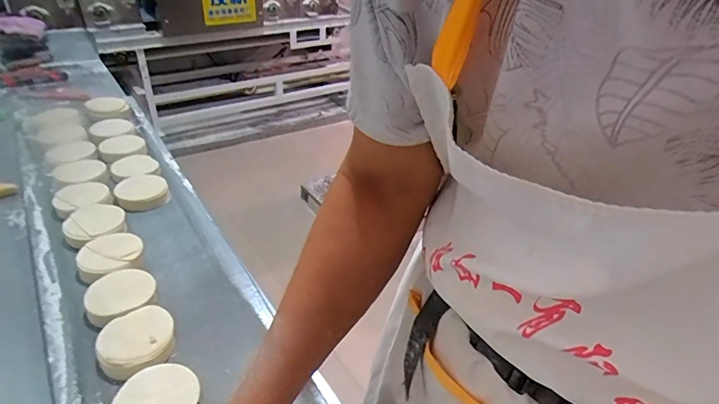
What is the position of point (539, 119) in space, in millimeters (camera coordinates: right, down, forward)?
(83, -38, 206)

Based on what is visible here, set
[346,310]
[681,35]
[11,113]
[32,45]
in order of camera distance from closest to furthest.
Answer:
[681,35]
[346,310]
[11,113]
[32,45]

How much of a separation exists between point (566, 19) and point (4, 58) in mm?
1478

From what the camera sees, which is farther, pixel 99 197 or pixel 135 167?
pixel 135 167

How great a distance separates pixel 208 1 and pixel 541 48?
107.73 inches

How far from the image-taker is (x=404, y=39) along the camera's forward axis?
25.8 cm

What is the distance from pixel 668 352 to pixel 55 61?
1.629m

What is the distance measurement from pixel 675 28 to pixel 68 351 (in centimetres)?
67.7

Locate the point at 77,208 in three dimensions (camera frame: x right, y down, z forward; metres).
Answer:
(-0.484, 0.011, 0.763)

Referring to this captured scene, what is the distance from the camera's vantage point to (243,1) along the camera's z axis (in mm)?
2610

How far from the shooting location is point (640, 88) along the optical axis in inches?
6.54

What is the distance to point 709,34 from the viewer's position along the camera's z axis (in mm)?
145

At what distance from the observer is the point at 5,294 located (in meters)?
0.668

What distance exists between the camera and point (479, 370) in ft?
1.257

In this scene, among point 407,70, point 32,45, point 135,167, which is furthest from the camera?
point 32,45

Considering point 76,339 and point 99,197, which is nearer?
point 76,339

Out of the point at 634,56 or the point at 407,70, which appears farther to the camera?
the point at 407,70

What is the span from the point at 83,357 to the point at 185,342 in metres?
0.122

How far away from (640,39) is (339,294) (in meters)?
0.314

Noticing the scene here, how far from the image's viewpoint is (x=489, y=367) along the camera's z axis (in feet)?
1.234

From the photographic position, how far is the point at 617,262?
0.182m

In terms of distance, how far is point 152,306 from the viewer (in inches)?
24.09

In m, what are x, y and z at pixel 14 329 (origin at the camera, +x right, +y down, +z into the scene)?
(-0.486, 0.180, 0.626)
